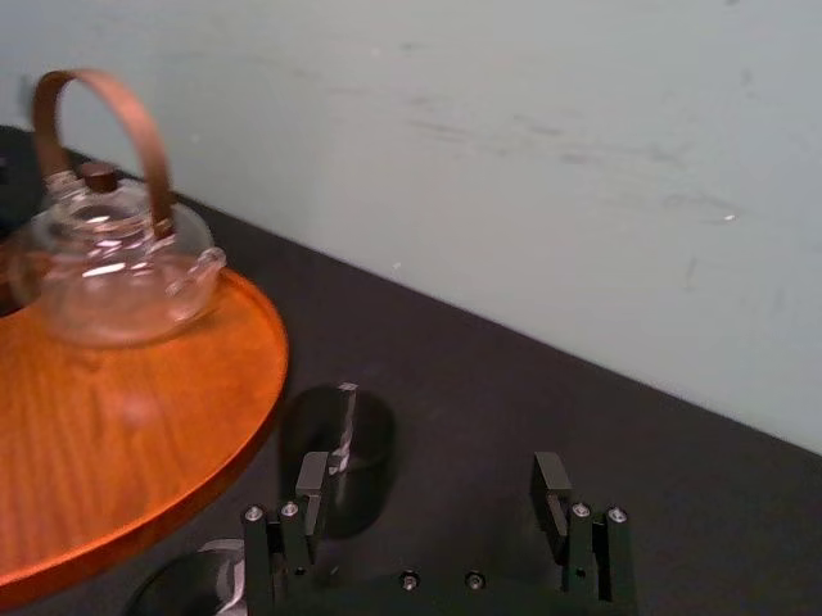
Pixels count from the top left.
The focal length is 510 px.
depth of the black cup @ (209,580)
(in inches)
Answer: 8.3 in.
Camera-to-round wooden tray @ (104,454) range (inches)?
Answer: 11.8 in.
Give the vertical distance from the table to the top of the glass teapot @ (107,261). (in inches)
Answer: 6.9 in.
